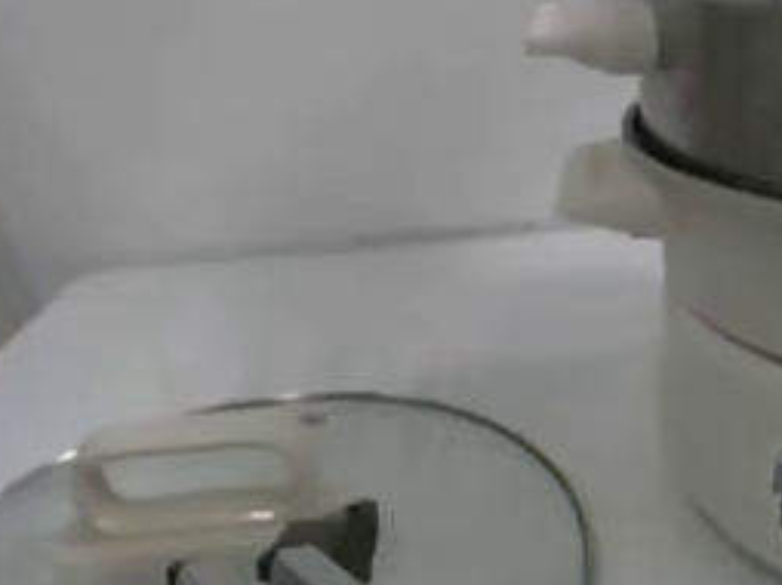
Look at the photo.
1. Estimate how far from the lens the cream handle at (269,426) is.
[A] 7.0 cm [B] 21.0 cm [C] 36.5 cm [D] 12.1 cm
[C]
2. Measure the cream handle at (269,426) for me, longest side.
[A] 9.1 cm [B] 14.9 cm
[A]
